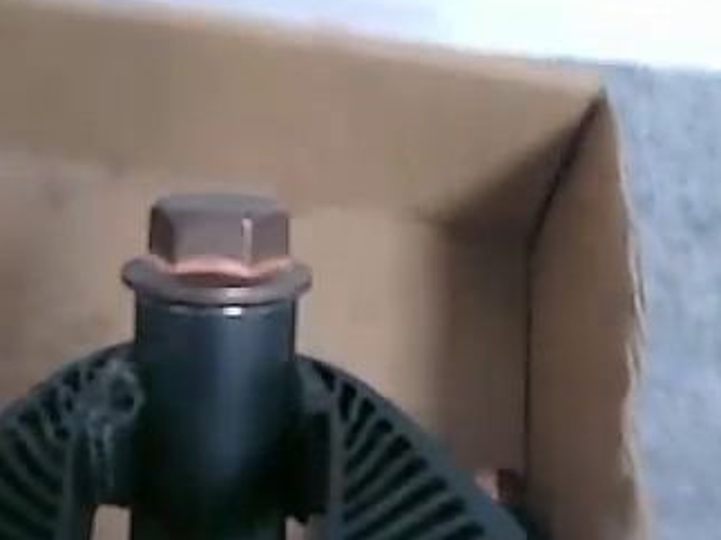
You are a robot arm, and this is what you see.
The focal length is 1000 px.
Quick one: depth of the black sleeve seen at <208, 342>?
about 108 mm

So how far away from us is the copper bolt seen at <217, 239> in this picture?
about 110 mm

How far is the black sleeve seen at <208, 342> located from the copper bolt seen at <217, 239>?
about 11 mm

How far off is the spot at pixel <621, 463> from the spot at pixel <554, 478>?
about 29 mm

